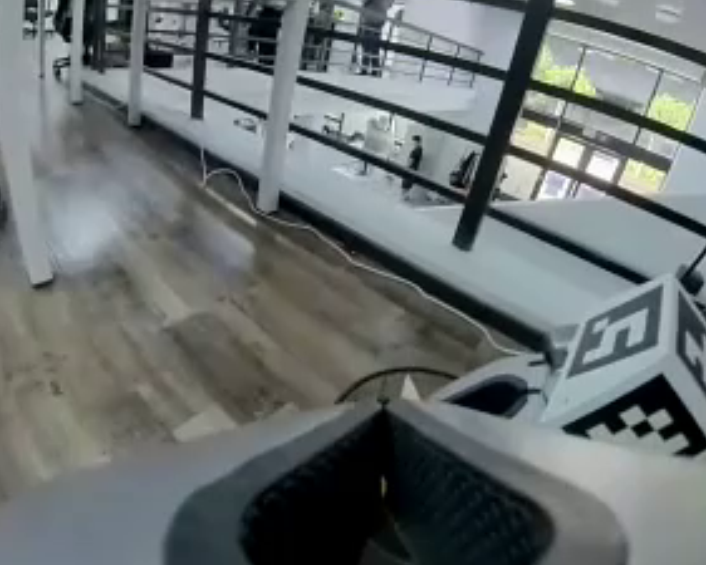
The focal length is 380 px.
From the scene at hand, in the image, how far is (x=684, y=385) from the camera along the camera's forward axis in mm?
122

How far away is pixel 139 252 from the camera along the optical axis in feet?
3.134

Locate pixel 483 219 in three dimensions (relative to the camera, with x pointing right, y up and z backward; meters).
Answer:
(0.382, 0.178, -1.055)

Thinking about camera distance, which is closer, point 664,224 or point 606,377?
point 606,377

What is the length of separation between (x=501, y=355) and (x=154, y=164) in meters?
1.448

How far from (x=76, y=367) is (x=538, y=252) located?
117.5cm

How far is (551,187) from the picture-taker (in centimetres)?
91.5

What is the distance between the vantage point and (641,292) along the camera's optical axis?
16.9 centimetres

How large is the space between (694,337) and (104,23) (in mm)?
3368

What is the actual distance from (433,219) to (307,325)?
620mm

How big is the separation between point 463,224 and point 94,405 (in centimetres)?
98.7

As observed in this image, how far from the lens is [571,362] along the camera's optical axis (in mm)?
179

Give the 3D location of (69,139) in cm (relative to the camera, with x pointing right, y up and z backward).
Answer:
(-133.7, 61.3, -145.9)

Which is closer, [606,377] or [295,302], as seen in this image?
[606,377]

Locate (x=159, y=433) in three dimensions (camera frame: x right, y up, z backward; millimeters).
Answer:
(-321, -259, -598)

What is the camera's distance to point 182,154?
5.081 feet

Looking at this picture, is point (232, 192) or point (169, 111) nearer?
point (232, 192)

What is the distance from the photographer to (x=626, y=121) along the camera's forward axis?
68.9cm

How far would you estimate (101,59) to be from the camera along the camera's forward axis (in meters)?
2.275

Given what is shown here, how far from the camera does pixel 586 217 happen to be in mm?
873

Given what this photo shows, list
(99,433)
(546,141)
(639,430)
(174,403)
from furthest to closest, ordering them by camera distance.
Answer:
(546,141)
(174,403)
(99,433)
(639,430)

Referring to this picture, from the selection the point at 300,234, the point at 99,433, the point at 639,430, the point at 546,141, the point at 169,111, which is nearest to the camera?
the point at 639,430

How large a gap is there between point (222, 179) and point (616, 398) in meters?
1.490
